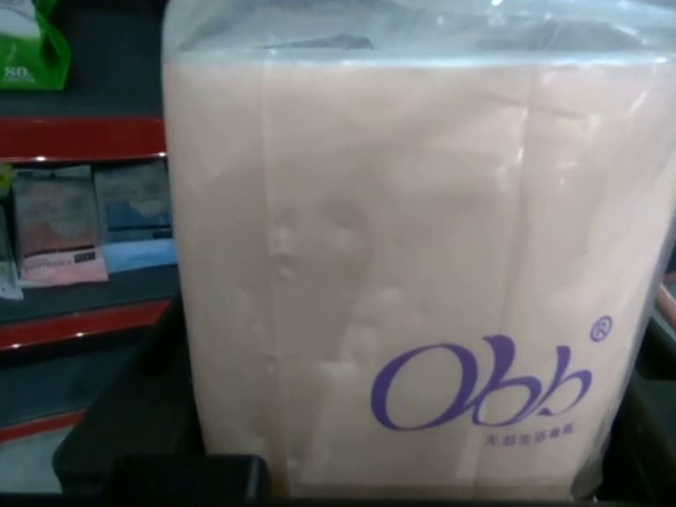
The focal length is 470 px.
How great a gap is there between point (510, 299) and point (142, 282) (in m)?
0.819

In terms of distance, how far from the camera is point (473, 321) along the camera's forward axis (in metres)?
0.065

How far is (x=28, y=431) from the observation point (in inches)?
40.70

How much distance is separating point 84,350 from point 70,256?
17.21 inches

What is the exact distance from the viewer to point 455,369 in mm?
68

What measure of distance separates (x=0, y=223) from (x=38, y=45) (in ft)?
1.603

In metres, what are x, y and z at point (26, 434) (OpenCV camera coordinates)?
(-0.671, 0.390, 1.037)

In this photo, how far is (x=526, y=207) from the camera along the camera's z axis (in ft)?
0.195

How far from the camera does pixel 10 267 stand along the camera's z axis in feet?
2.416

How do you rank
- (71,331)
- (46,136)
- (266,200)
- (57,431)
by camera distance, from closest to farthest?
(266,200), (46,136), (71,331), (57,431)

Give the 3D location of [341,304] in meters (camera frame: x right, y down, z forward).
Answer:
(0.001, 0.007, 0.066)

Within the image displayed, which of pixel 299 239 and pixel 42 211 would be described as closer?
pixel 299 239

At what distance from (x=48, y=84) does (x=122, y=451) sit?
45.1 cm

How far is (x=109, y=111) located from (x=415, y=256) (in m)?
0.451

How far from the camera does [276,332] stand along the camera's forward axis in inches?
2.68

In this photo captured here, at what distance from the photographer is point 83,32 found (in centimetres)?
46.7

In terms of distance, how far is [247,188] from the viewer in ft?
0.201

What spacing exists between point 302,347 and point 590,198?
0.144 feet

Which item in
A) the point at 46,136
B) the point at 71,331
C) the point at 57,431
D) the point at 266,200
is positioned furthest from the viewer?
the point at 57,431

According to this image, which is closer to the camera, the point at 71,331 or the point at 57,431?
the point at 71,331

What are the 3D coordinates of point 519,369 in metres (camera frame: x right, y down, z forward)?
(0.026, 0.017, 0.068)

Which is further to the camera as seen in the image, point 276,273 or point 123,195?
point 123,195

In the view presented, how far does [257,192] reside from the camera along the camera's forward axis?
6.1cm
